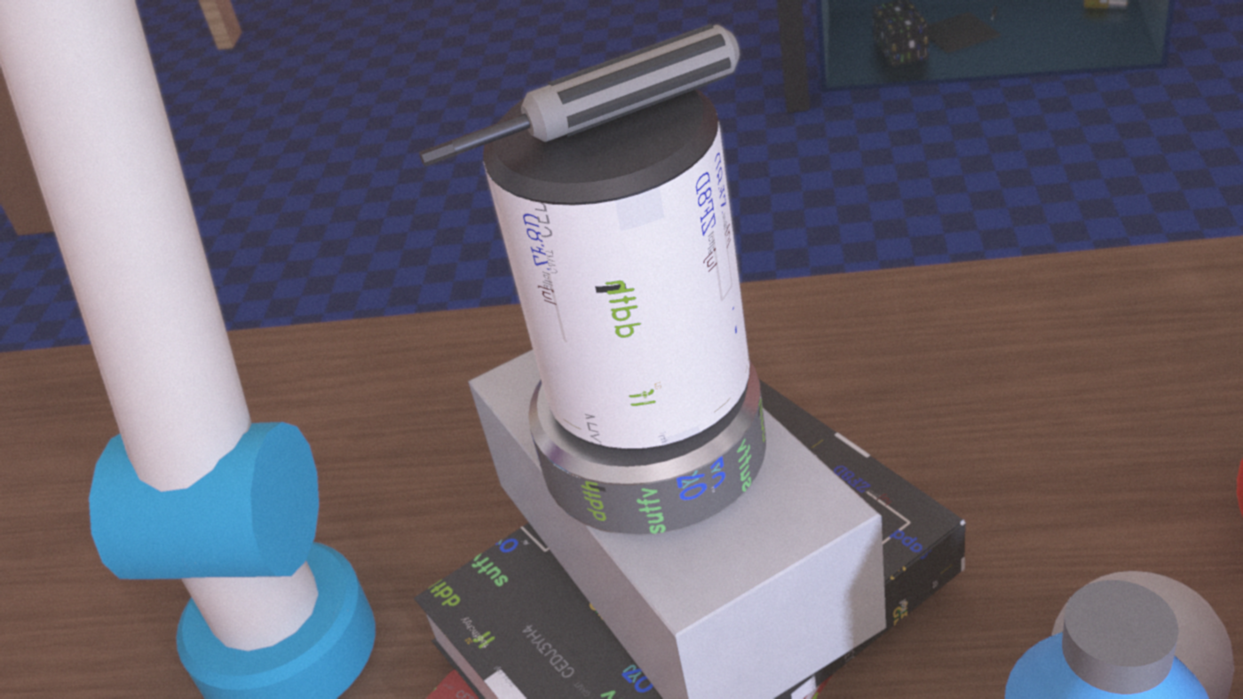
The depth of the screwdriver at column 610, row 90 is 38.7 centimeters.
In the comparison between the can at column 627, row 271 and the spot at column 898, row 20, the closer to the camera is the can at column 627, row 271.
The Euclidean distance from the can at column 627, row 271 to the screwdriver at column 610, row 90 measures 5.5 centimeters.
In this image, the depth of the spot at column 732, row 527 is roughly 45.6 centimeters.
Looking through the camera, the spot at column 307, row 232 is about 215.9 centimeters away.
